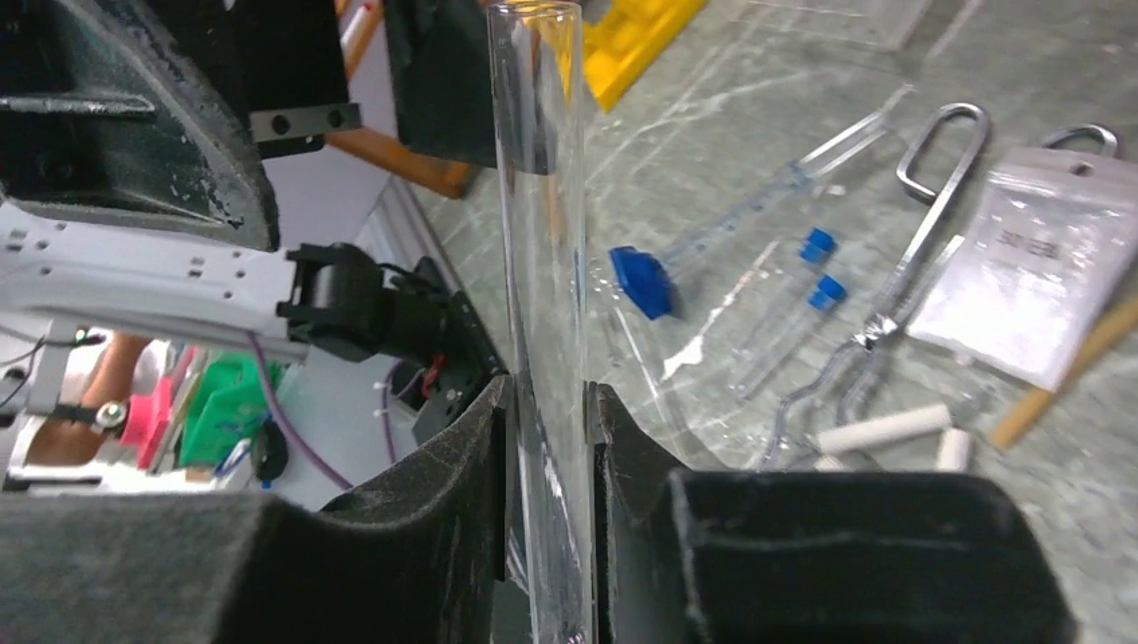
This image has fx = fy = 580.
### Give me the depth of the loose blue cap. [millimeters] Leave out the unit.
355

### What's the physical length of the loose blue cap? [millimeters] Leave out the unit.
63

